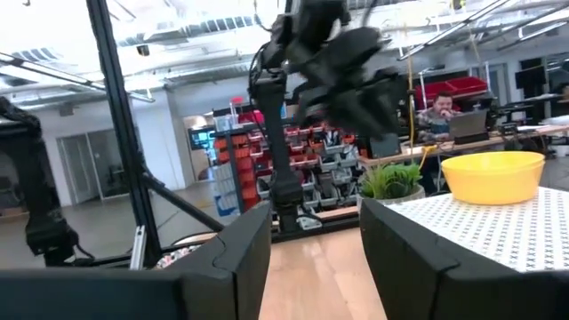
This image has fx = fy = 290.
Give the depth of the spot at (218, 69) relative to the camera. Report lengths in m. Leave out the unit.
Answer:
4.94
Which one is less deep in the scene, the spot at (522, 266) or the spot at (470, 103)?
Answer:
spot at (522, 266)
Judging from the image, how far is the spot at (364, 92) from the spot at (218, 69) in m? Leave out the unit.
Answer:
4.95
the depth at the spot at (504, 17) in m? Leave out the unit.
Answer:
4.50
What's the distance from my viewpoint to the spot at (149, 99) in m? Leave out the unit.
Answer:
4.92
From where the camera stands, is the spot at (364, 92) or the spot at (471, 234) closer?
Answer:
spot at (471, 234)
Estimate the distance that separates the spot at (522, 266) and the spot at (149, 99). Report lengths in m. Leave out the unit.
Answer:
5.45
